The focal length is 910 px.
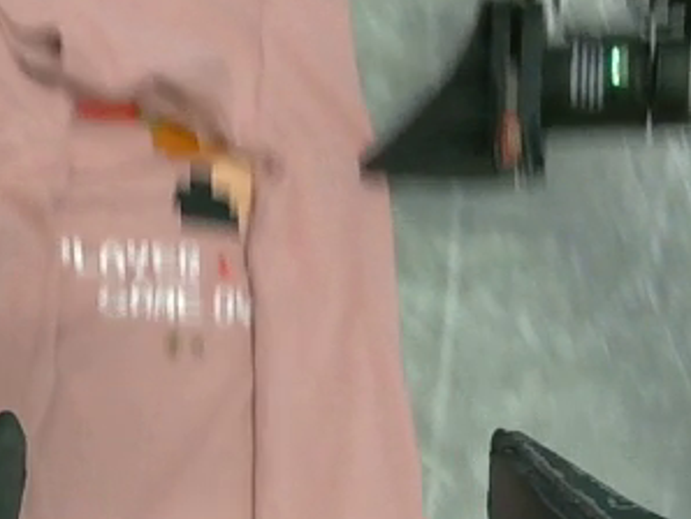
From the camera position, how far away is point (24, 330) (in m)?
0.368

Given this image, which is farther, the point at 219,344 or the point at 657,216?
the point at 657,216

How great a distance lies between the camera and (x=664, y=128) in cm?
47.9

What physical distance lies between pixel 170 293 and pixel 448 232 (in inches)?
8.27

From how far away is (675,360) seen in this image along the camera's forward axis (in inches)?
27.79

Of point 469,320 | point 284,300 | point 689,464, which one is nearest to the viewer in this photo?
point 284,300

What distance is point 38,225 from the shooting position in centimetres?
38.8

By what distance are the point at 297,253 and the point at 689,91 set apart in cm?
20.9

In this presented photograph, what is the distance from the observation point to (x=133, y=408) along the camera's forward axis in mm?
390

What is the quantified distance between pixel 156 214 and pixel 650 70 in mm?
252

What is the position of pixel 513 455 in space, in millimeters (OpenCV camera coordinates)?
(25, 29, 135)

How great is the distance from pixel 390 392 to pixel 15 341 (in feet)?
0.690

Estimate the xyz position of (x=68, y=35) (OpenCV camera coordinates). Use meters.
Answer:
(-0.130, -0.105, 0.429)

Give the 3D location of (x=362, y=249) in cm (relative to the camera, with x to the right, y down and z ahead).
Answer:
(0.9, -0.5, 51.4)

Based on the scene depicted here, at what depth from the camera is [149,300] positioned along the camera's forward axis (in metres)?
0.413

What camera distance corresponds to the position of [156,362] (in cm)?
40.5

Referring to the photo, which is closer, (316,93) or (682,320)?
(316,93)

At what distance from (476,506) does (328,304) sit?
0.146 m

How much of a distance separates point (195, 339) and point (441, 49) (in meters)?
0.299

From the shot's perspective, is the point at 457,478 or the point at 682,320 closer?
the point at 457,478

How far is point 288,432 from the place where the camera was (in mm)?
441

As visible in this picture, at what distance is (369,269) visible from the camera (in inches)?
20.23

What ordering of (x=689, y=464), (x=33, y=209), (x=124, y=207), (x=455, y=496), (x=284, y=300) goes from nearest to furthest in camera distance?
(x=33, y=209) < (x=124, y=207) < (x=284, y=300) < (x=455, y=496) < (x=689, y=464)
